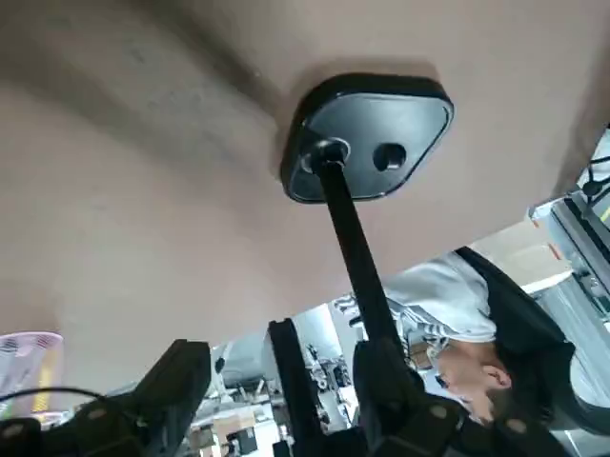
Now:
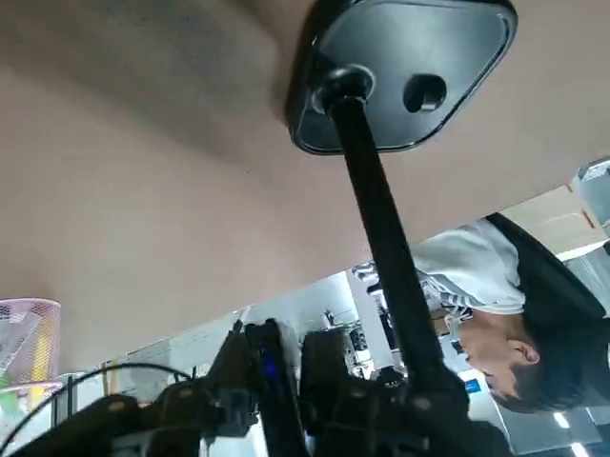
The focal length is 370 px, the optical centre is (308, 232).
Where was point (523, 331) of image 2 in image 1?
[496, 358]
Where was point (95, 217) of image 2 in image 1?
[111, 256]
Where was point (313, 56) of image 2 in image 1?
[303, 131]
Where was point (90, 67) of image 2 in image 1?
[132, 141]
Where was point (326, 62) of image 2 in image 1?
[313, 135]
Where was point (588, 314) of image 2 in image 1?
[551, 339]
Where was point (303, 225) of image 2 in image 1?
[291, 260]
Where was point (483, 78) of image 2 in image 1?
[435, 145]
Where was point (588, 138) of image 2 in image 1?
[530, 185]
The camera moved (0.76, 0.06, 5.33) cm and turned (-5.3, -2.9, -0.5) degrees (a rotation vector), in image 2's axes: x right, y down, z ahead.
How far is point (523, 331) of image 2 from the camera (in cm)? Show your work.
Match in image 1: (496, 358)
Lens distortion: small
Without the rotation = (496, 358) rotated by (5.3, 2.9, 0.5) degrees = (514, 325)
Disparity in x = 514 - 523 = -9 px, too small to triangulate
Depth ≈ 82.8 cm
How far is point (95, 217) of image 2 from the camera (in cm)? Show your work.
Match in image 1: (111, 256)
Lens distortion: small
Without the rotation = (111, 256) rotated by (5.3, 2.9, 0.5) degrees = (135, 220)
Disparity in x = 135 - 95 = 40 px
Pixels from centre = 135 - 308 = -173 px
Depth = (focal length * move right - pixels from centre * move ahead) / disparity = (370 * 0.76 - (-173) * 5.33) / 40 = (281.2 - (-922.09)) / 40 = 1203.29 / 40 = 30.1 cm
